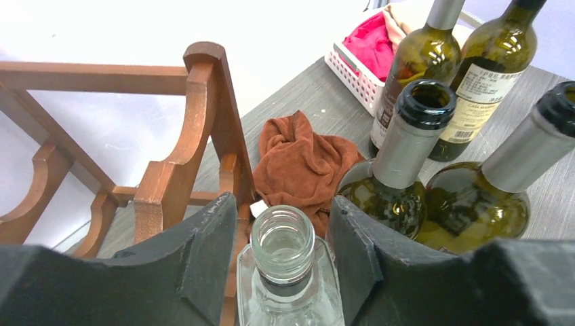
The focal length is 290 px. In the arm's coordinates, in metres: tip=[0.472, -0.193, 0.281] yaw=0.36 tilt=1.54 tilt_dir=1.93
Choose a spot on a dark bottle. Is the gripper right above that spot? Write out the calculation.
Dark bottle: at (382, 187)
Going straight down, the gripper lands at: (299, 313)
Gap right in the picture: about 0.066 m
Gap up in the picture: about 0.035 m
Picture right, in the arm's axes = (cos(yaw), sin(yaw)) = (cos(0.36), sin(0.36)) = (0.936, 0.352)
Picture up, in the arm's axes = (-sin(yaw), cos(yaw)) = (-0.352, 0.936)
Move = gap right * picture right + gap up * picture up = 0.066 * (0.936, 0.352) + 0.035 * (-0.352, 0.936) = (0.049, 0.056) m
Target = tip + move = (0.472, -0.193) + (0.049, 0.056) = (0.521, -0.137) m
Length of the move = sqrt(0.049^2 + 0.056^2) = 0.074 m
Lined up (within 0.02 m)? 0.074 >= 0.02, so no
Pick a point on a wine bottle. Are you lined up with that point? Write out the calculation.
Wine bottle: at (500, 47)
Going straight down, the gripper lands at: (299, 313)
Gap right in the picture: about 0.235 m
Gap up in the picture: about 0.224 m
Picture right, in the arm's axes = (cos(yaw), sin(yaw)) = (cos(0.36), sin(0.36)) = (0.936, 0.352)
Picture up, in the arm's axes = (-sin(yaw), cos(yaw)) = (-0.352, 0.936)
Move = gap right * picture right + gap up * picture up = 0.235 * (0.936, 0.352) + 0.224 * (-0.352, 0.936) = (0.141, 0.292) m
Target = tip + move = (0.472, -0.193) + (0.141, 0.292) = (0.613, 0.099) m
Length of the move = sqrt(0.141^2 + 0.292^2) = 0.324 m
Lined up (within 0.02 m)? 0.324 >= 0.02, so no
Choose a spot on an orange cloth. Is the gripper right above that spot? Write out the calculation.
Orange cloth: at (308, 159)
Going straight down, the gripper lands at: (299, 313)
Gap right in the picture: about 0.019 m
Gap up in the picture: about 0.185 m
Picture right, in the arm's axes = (cos(yaw), sin(yaw)) = (cos(0.36), sin(0.36)) = (0.936, 0.352)
Picture up, in the arm's axes = (-sin(yaw), cos(yaw)) = (-0.352, 0.936)
Move = gap right * picture right + gap up * picture up = 0.019 * (0.936, 0.352) + 0.185 * (-0.352, 0.936) = (-0.047, 0.180) m
Target = tip + move = (0.472, -0.193) + (-0.047, 0.180) = (0.425, -0.013) m
Length of the move = sqrt((-0.047)^2 + 0.180^2) = 0.186 m
Lined up (within 0.02 m)? 0.186 >= 0.02, so no
